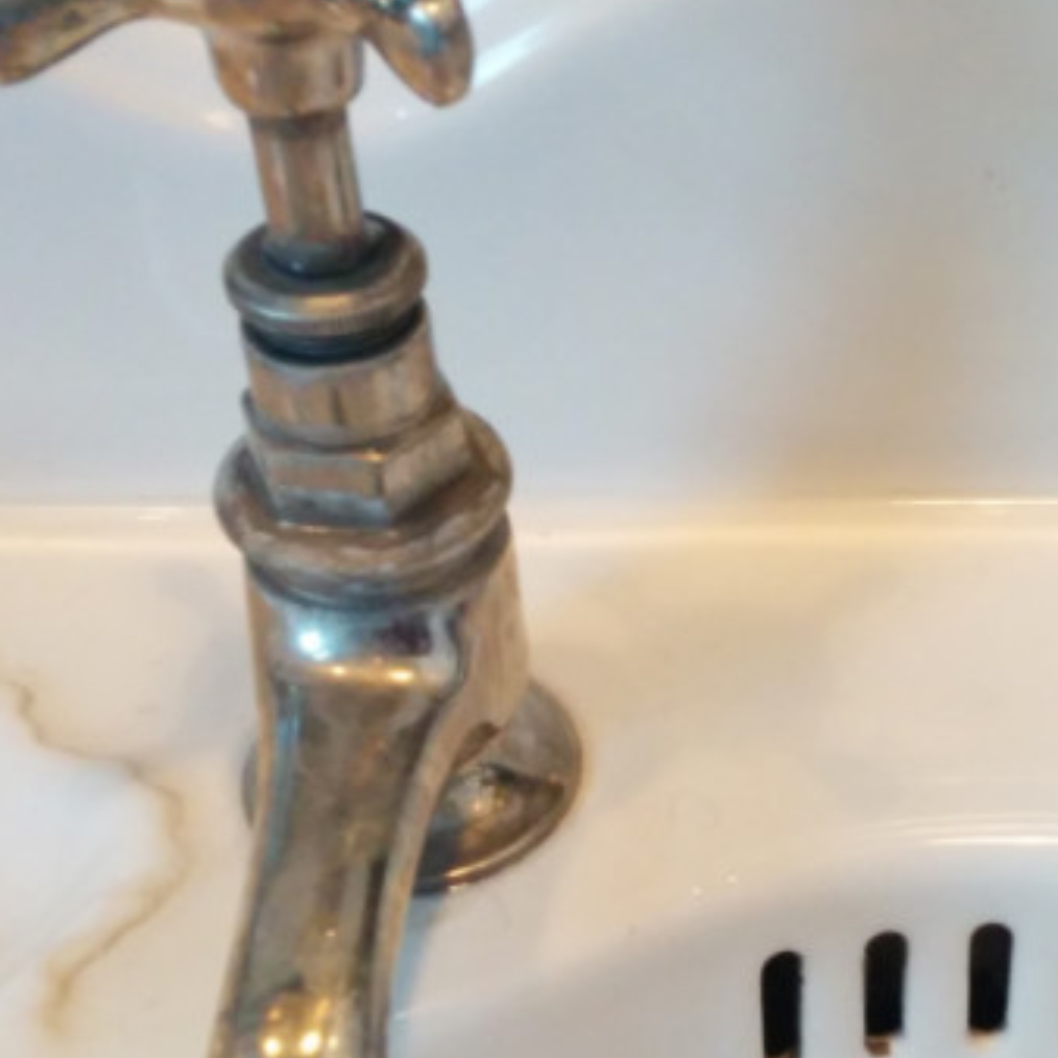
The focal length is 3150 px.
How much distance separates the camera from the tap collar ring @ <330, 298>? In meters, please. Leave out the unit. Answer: 0.382
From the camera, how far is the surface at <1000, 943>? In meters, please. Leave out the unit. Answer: 0.464
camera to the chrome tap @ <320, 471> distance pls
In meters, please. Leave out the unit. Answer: 0.399
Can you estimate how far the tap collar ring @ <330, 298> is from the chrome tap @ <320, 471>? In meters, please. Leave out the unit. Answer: 0.027
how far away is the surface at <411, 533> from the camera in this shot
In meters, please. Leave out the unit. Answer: 0.406
